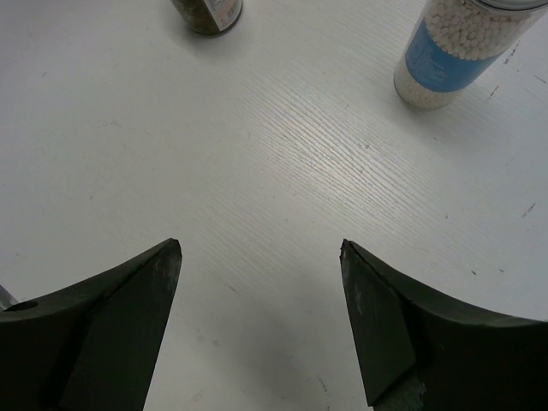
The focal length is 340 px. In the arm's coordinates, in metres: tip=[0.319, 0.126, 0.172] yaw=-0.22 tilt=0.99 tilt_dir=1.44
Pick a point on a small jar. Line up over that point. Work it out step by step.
Small jar: at (208, 17)
Spot straight below the gripper: (291, 245)
Error right in the picture ~ -0.072 m
Error up in the picture ~ 0.202 m
Picture right, in the arm's axes = (cos(yaw), sin(yaw)) = (cos(-0.22), sin(-0.22)) = (0.976, -0.218)
Picture up, in the arm's axes = (-sin(yaw), cos(yaw)) = (0.218, 0.976)
Move = error right * picture right + error up * picture up = -0.072 * (0.976, -0.218) + 0.202 * (0.218, 0.976) = (-0.026, 0.213) m
New position = tip + move = (0.319, 0.126) + (-0.026, 0.213) = (0.293, 0.339) m
Length of the move = sqrt((-0.026)**2 + 0.213**2) = 0.215 m
Lined up before moving (within 0.02 m)? 0.215 >= 0.02, so no
